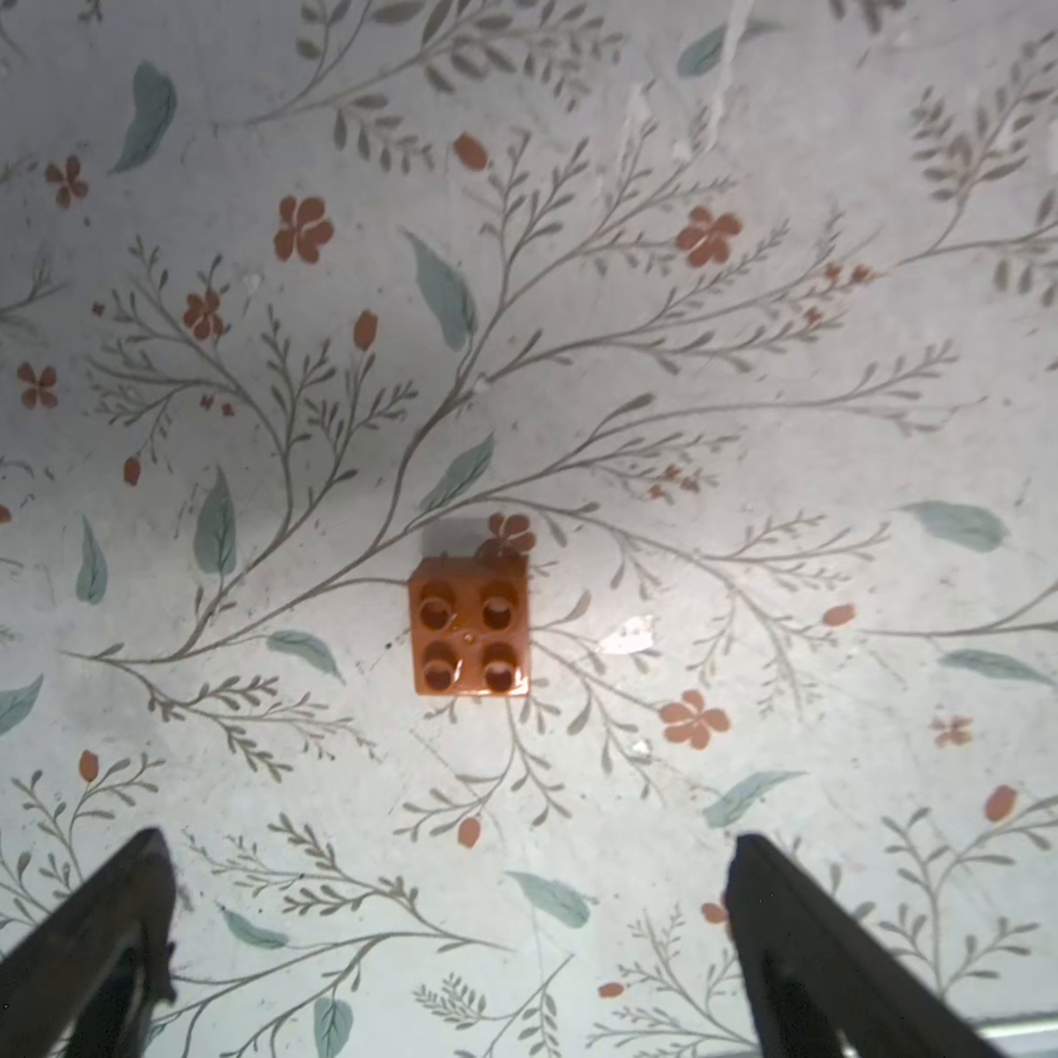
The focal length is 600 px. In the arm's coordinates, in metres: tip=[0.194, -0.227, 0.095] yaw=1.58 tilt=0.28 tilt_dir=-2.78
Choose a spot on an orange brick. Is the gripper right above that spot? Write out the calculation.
Orange brick: pixel (472, 629)
Going straight down, the gripper lands at: (491, 687)
Gap right in the image ≈ -0.005 m
Gap up in the image ≈ 0.014 m
Image right, in the arm's axes = (cos(yaw), sin(yaw)) = (cos(1.58), sin(1.58)) = (-0.009, 1.000)
Image up, in the arm's axes = (-sin(yaw), cos(yaw)) = (-1.000, -0.009)
Move = gap right × image right + gap up × image up = -0.005 × (-0.009, 1.000) + 0.014 × (-1.000, -0.009) = (-0.014, -0.005) m
Target = tip + move = (0.194, -0.227) + (-0.014, -0.005) = (0.180, -0.232) m
Length of the move = √((-0.014)² + (-0.005)²) = 0.015 m
Lined up (within 0.02 m)? 0.015 < 0.02, so yes
